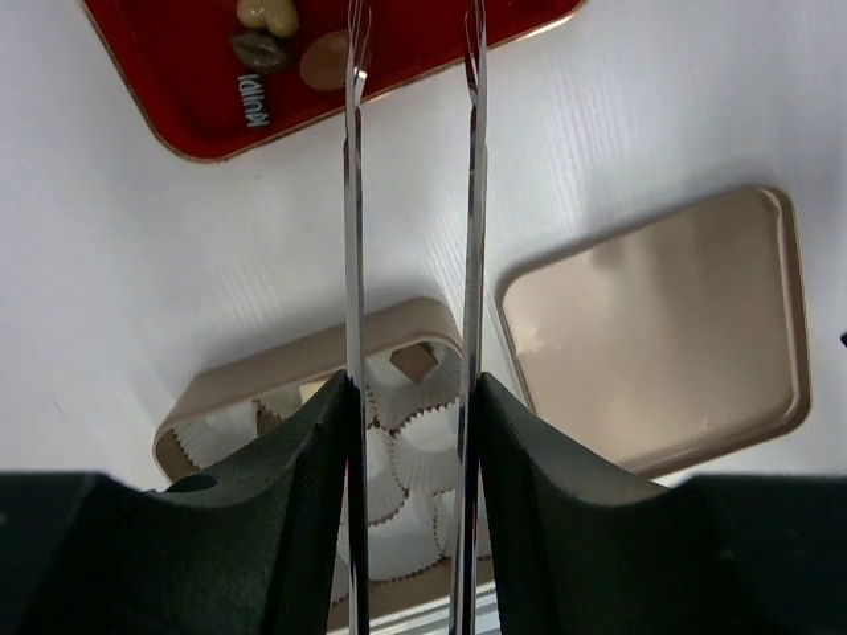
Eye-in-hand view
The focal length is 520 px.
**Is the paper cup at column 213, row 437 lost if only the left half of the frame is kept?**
no

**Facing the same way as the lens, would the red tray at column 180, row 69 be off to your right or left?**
left

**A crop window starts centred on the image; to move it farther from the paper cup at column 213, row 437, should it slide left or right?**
right

